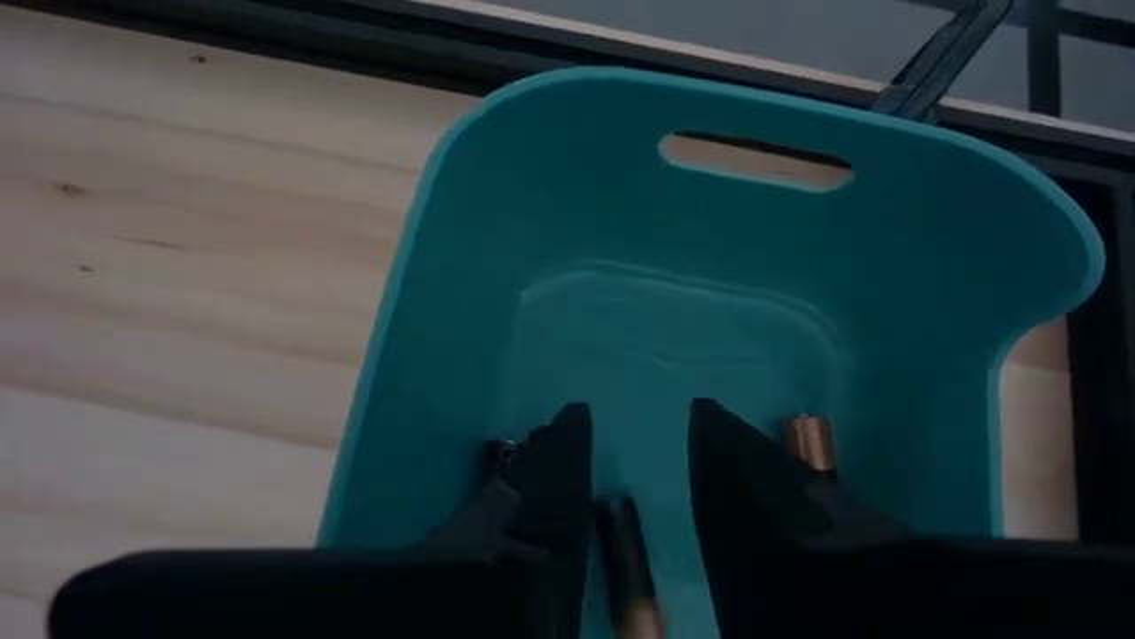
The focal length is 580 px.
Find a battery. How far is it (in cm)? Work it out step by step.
Location: (619, 545)
Edge pixels: (605, 571), (647, 564)
Size in pixels = sqrt((647 - 605)^2 + (571 - 564)^2) = 43 px
True size ≈ 1.2 cm
Depth = focal length * true size / size in pixels = 580 * 1.2 / 43 = 16.2 cm
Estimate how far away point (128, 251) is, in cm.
18.8
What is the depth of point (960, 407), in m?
0.148
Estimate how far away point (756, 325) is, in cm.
19.1
